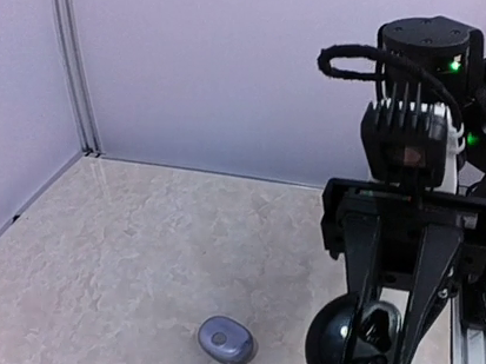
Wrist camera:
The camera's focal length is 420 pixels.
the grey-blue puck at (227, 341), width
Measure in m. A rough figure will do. 0.06 metres
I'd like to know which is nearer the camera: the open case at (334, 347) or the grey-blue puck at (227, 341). the open case
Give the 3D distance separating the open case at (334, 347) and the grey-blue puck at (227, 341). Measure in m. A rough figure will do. 0.28 metres
